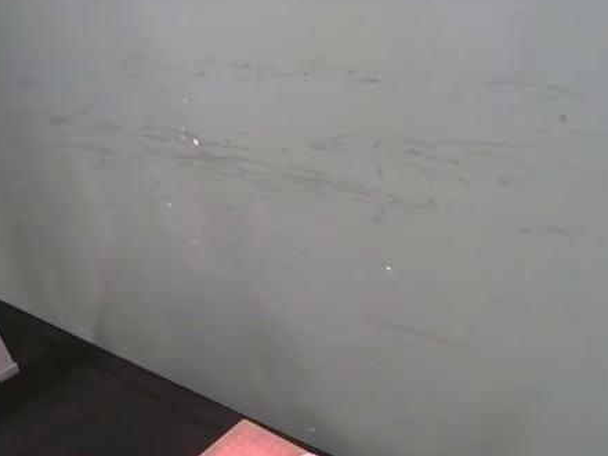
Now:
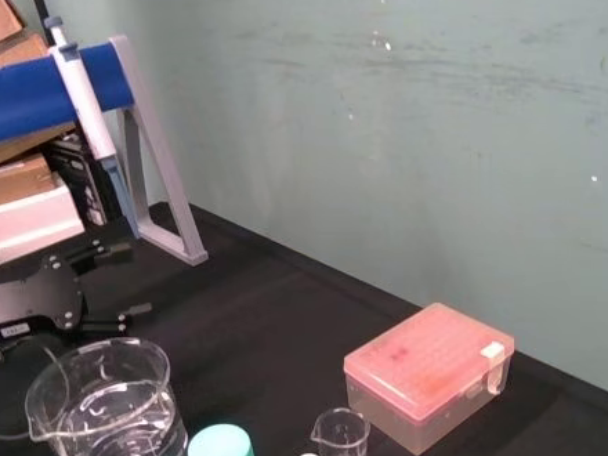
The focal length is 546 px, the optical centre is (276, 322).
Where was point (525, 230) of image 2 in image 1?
[338, 312]
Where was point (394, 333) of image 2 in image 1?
out of view
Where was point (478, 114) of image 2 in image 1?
[284, 208]
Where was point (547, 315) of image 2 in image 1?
[368, 388]
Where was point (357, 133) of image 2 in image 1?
[176, 220]
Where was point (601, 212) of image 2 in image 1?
[398, 297]
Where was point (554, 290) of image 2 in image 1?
[370, 366]
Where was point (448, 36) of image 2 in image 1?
[248, 137]
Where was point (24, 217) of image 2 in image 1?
out of view
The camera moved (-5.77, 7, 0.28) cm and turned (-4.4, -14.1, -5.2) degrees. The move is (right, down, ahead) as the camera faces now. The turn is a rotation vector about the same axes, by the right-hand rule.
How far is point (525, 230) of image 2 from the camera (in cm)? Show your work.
Match in image 1: (338, 312)
Lens distortion: small
Corrected for the turn = (338, 312) rotated by (4.4, 14.1, 5.2) degrees = (484, 280)
Disparity in y = 280 - 230 = 50 px
Pixels from centre = 280 - 322 = -42 px
Depth = (focal length * move down - pixels from centre * move ahead) / disparity = (546 * 7 - (-42) * 0.28) / 50 = (3822 - (-11.76)) / 50 = 3833.76 / 50 = 76.7 cm
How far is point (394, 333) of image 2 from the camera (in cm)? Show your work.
Match in image 1: out of view, so can't triangulate
Estimated depth: about 46.2 cm
